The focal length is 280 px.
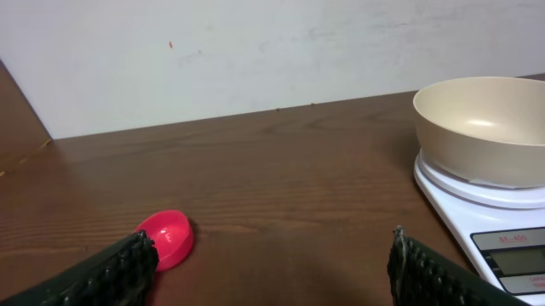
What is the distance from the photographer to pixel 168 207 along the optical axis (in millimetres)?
374

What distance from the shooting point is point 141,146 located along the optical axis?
543 millimetres

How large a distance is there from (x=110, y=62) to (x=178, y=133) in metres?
0.194

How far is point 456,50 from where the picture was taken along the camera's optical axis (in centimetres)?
55.0

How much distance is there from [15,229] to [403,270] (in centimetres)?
49.9

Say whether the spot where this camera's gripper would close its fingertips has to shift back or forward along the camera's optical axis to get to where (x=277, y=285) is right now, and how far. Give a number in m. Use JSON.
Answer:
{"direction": "forward", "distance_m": 0.162}

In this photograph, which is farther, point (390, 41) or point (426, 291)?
point (390, 41)

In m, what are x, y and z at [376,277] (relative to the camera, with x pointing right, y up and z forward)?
(0.093, -0.113, 0.251)

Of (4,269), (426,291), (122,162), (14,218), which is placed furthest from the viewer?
(122,162)

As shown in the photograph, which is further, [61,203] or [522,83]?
[61,203]

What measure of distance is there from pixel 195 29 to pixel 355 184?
411 mm

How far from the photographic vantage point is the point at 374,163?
15.58 inches

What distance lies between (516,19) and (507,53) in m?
0.062

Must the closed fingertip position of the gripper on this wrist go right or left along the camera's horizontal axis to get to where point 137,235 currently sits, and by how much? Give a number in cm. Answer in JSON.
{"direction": "left", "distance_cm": 4.2}

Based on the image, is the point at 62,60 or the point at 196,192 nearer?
the point at 196,192

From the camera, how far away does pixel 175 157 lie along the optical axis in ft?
1.601

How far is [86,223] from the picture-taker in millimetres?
368

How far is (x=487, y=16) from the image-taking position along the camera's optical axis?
0.520 metres

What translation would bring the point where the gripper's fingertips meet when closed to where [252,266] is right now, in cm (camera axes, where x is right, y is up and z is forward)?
(-2.2, -8.1, 18.4)

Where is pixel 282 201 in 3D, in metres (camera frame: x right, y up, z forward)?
(0.009, -0.062, 0.353)

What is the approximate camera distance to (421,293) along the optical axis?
0.079 m

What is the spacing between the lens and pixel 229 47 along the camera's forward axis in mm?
540

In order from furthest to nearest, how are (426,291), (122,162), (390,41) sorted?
(390,41), (122,162), (426,291)

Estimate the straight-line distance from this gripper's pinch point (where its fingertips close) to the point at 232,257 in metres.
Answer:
0.214

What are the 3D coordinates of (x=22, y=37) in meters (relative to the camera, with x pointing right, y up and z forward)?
(-0.486, 0.223, 0.527)

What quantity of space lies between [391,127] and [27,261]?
1.781 feet

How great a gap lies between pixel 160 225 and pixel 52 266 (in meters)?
0.135
